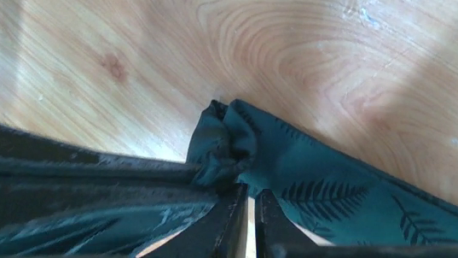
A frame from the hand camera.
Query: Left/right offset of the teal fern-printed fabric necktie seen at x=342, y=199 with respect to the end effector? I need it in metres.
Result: Should be 0.035 m right.
